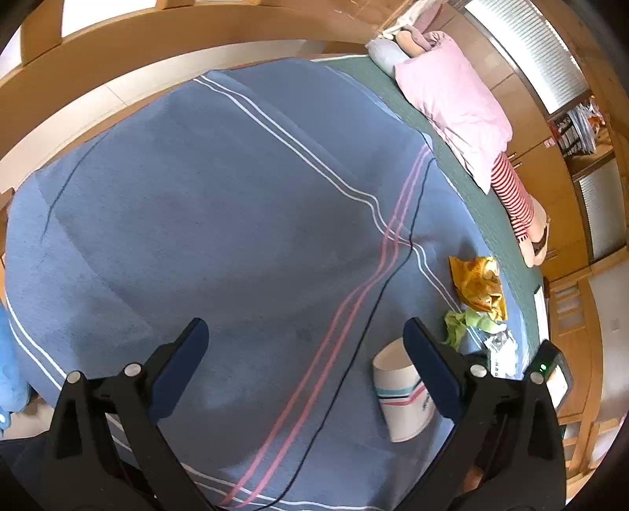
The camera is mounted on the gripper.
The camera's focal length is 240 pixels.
Question: Point [178, 222] nearer to the lens than point [315, 73]?
Answer: yes

Question: Is point [233, 190] or is point [127, 290] the farther one from the camera?
Answer: point [233, 190]

Question: From the camera's viewpoint, is point [135, 283] closer in than point [166, 109]?
Answer: yes

